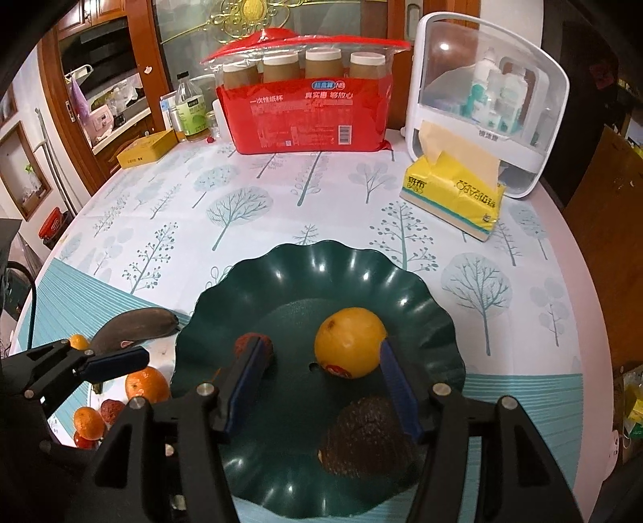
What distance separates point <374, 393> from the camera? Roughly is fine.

18 centimeters.

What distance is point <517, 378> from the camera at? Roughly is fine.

17 centimeters.

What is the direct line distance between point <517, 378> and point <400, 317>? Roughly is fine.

15 centimeters.

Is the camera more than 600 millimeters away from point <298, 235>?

No.

